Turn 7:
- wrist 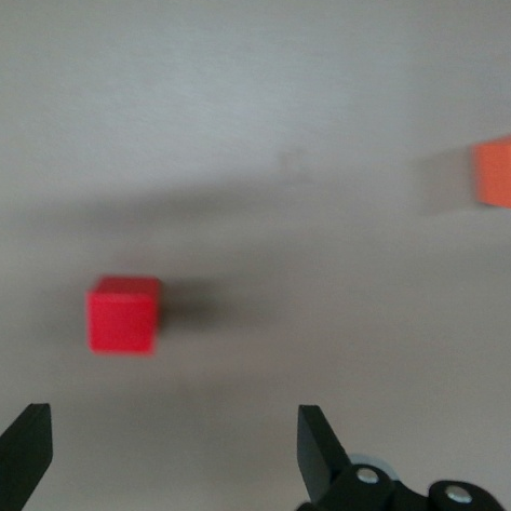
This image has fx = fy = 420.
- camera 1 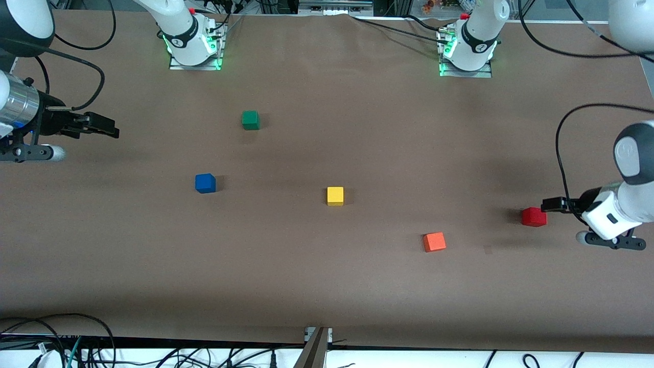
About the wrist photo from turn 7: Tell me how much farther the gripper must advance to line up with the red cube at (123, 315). About 146 millimetres
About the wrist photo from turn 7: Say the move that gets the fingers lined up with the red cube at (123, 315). 48 millimetres left; 6 millimetres up
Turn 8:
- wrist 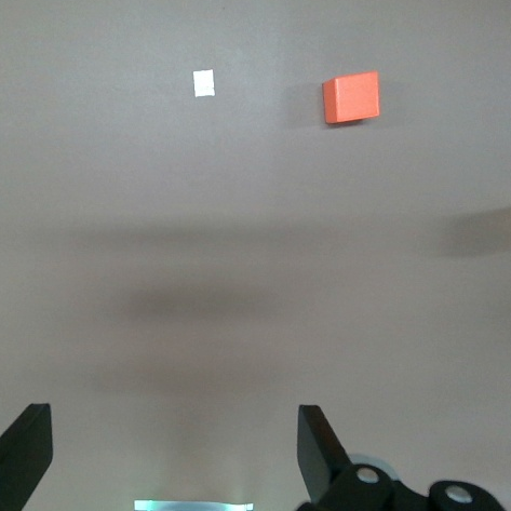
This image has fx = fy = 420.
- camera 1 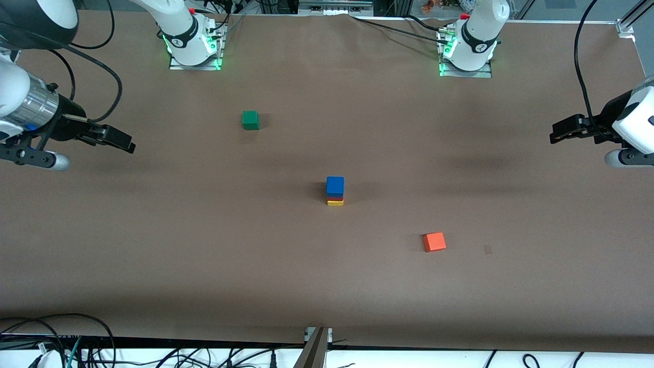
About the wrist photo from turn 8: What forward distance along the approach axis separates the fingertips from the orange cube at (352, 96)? About 331 millimetres
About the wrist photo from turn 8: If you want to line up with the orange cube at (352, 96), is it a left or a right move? Right
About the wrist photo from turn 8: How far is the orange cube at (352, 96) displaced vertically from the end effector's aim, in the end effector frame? 216 millimetres up
